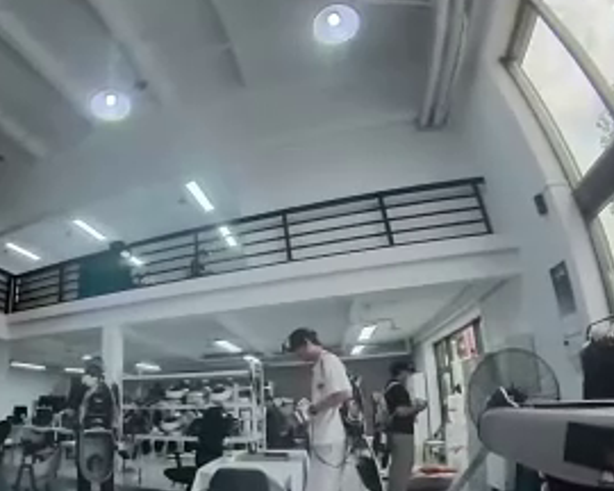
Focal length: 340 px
Taking pixel (360, 94) as the reference, pixel (28, 248) is farther away by 4 ft.
The distance from the camera to pixel (412, 182) is 18 ft.
The range from the camera to pixel (403, 164) is 18 ft.
Relative to the camera, pixel (271, 169) sits at a depth of 19 ft.
Pixel (85, 321) and pixel (271, 169) are 13 ft apart.
The depth of pixel (396, 67) is 21 ft.
In camera coordinates, pixel (85, 321) has a depth of 15 ft.
